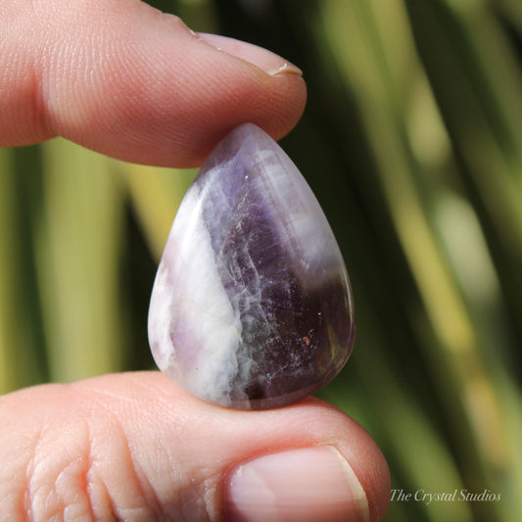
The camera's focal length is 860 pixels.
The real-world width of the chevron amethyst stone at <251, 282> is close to 0.020 meters.
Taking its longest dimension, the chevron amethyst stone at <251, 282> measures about 0.030 meters.
